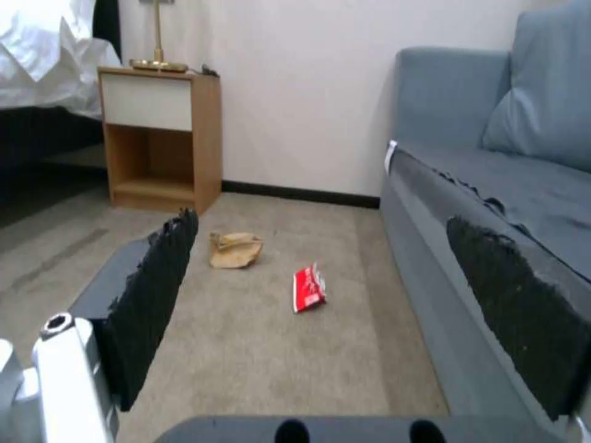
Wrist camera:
### Estimate the real-world distance between point (x=220, y=102) and point (x=438, y=291). I need it in centimetres.
Straight line: 121.4 cm.

### Estimate the distance that separates point (x=12, y=191) and point (x=343, y=309). I need it in centimetres.
Just about 153.5 cm.

### What's the distance from my viewpoint to point (x=515, y=21) in centimetres?
It's about 127.5 cm away.

### Depth ordering question: point (x=12, y=191) in front of point (x=193, y=371) relative to the camera?
No.

### What's the distance to point (x=438, y=291) from the camera position in centimetres?
63.3 cm.

### Camera-to-point (x=272, y=368) range in centimetres?
It's 64.5 cm away.

### Which is at a greater distance from the camera, point (x=220, y=102) or point (x=343, y=309)?
Point (x=220, y=102), it's more distant.

